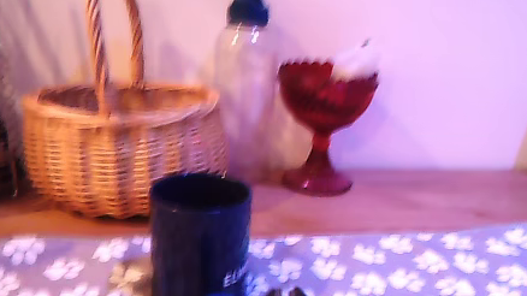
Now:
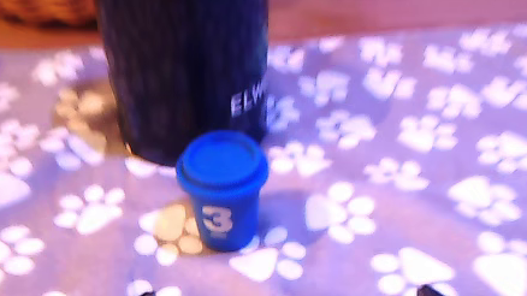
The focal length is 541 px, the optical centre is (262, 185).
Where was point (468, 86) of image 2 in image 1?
[380, 273]
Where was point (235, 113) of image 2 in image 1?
[226, 284]
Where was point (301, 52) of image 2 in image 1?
[272, 244]
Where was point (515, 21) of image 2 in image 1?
[419, 229]
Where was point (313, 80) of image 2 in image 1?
[279, 263]
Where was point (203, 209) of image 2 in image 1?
out of view
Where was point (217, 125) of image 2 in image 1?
[214, 291]
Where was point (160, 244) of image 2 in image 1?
out of view
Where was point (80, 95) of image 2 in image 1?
[125, 268]
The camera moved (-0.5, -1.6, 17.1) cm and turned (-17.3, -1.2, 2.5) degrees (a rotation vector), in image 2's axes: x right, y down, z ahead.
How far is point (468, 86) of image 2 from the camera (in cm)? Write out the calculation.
Match in image 1: (380, 273)
Lens distortion: small
With the camera's turn undone = (380, 273) rotated by (17.3, 1.2, -2.5) degrees = (392, 103)
Parallax in x = 392 - 468 = -76 px
Pixels from centre = 392 - 262 = 130 px
Depth = (focal length * move right - pixels from centre * move ahead) / parallax = (541 * (-0.5) - 130 * 17.1) / (-76) = (-270.5 - 2223) / (-76) = -2493.5 / (-76) = 32.8 cm
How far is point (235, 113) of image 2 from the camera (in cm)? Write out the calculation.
Match in image 1: (226, 284)
Lens distortion: small
With the camera's turn undone = (226, 284) rotated by (17.3, 1.2, -2.5) degrees = (238, 120)
Parallax in y = 120 - 113 = 7 px, too small to triangulate
Depth: about 26.2 cm
